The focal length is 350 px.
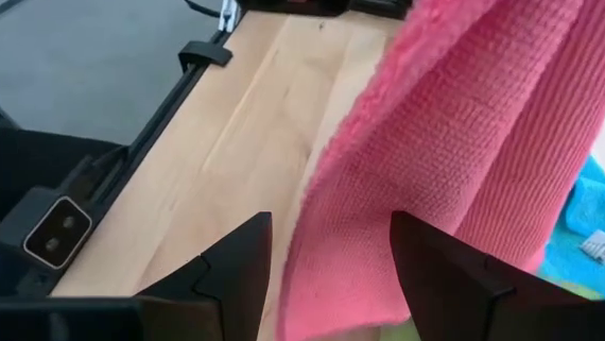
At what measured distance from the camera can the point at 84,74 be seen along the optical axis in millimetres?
1583

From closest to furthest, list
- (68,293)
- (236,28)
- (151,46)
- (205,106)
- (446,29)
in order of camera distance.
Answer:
(446,29) → (68,293) → (205,106) → (236,28) → (151,46)

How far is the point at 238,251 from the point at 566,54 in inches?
3.95

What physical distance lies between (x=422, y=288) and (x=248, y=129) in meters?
0.291

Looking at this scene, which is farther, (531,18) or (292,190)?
(292,190)

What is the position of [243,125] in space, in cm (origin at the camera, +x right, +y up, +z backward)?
(-6.1, 4.6, -35.5)

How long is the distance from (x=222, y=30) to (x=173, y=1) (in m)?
1.838

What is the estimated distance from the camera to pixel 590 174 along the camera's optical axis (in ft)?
1.025

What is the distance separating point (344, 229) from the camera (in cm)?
11.5

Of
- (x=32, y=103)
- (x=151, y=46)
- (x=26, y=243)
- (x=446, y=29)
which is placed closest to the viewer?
(x=446, y=29)

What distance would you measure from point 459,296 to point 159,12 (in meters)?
2.210

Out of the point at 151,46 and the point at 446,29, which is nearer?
the point at 446,29

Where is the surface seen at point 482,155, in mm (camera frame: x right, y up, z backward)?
(53, 4, -100)

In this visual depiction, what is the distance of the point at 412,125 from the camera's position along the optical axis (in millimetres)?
96

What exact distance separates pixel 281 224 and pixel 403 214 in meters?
0.199

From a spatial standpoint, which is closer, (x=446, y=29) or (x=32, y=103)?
(x=446, y=29)

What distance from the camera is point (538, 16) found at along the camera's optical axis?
80 millimetres

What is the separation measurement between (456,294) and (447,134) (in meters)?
0.045

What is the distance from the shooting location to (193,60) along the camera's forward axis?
41.1 centimetres

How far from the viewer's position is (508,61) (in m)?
0.085

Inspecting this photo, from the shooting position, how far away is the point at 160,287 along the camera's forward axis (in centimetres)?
6.1

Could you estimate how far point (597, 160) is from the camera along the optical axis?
1.149 ft

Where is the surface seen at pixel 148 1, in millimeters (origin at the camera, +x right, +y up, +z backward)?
(-892, 976, -1965)
